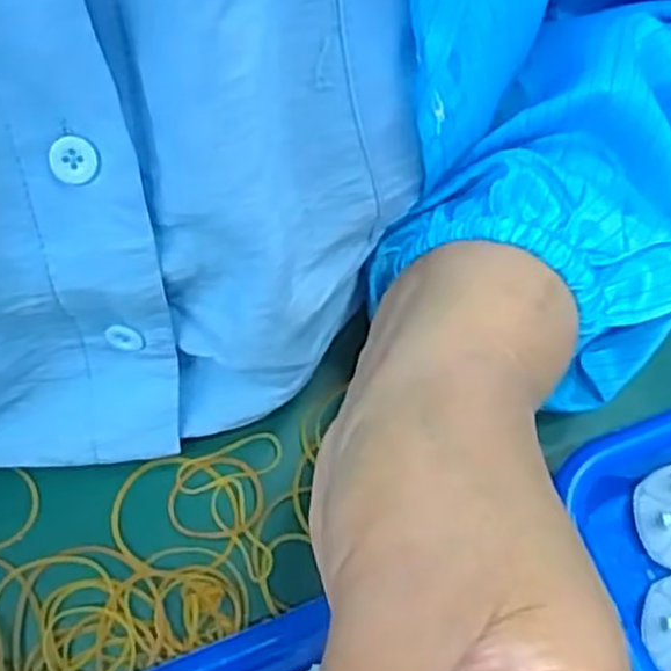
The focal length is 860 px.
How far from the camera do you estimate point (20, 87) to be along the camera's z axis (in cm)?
20.6

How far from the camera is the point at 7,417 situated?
0.958 ft

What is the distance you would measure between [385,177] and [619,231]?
0.067 m

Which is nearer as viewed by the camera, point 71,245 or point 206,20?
point 206,20

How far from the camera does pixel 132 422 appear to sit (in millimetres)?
299

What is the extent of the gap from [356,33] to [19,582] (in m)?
0.217

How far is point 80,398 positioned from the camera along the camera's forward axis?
29.3 cm

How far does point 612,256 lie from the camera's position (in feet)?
0.837

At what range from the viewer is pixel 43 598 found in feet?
0.982

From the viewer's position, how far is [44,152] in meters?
0.216

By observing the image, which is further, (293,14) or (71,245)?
(71,245)

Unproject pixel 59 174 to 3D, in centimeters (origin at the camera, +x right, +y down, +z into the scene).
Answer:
(-7.2, -4.1, 21.9)

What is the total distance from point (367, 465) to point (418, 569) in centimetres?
2.8

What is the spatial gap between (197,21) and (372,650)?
138 mm

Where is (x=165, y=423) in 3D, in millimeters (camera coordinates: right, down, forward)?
(-61, 32, 301)

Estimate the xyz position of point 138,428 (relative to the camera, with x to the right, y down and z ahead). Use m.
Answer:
(-0.071, 0.033, 0.301)

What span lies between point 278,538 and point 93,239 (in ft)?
0.451

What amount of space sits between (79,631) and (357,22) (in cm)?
21.8

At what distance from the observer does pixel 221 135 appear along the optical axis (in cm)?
20.6

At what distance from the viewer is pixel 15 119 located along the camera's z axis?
0.211m
